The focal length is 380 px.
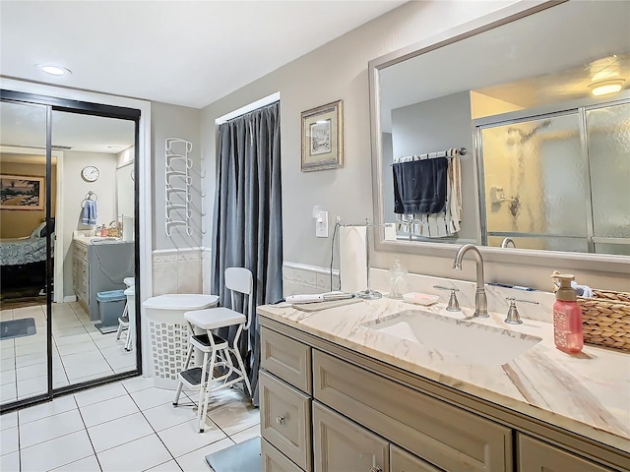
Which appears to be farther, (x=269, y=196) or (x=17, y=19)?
(x=269, y=196)

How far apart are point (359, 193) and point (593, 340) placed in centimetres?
112

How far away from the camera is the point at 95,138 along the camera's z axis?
295cm

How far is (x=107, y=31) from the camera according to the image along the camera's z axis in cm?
190

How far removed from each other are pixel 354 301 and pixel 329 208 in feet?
2.07

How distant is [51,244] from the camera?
2.75 metres

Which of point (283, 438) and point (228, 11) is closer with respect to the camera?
point (283, 438)

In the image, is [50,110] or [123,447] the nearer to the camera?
[123,447]

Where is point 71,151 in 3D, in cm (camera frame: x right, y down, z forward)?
(-182, -63, 281)

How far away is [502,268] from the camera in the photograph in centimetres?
138

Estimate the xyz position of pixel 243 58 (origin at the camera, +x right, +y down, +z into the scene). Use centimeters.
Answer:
(-43, -106, 224)

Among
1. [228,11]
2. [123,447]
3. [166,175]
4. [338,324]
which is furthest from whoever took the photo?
[166,175]

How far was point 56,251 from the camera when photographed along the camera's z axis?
278cm

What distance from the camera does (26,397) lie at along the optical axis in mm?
2611

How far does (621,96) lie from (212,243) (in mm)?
2681

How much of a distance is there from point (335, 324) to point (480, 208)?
716 mm

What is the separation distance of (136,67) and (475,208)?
7.13 feet

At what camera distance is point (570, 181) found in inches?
47.8

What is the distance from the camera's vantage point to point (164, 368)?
2799mm

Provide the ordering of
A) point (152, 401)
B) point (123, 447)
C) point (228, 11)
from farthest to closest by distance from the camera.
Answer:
point (152, 401) → point (123, 447) → point (228, 11)

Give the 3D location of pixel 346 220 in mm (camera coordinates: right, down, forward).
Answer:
(161, -79, 1956)

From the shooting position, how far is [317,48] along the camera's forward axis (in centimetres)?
209

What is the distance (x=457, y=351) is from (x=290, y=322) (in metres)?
0.58
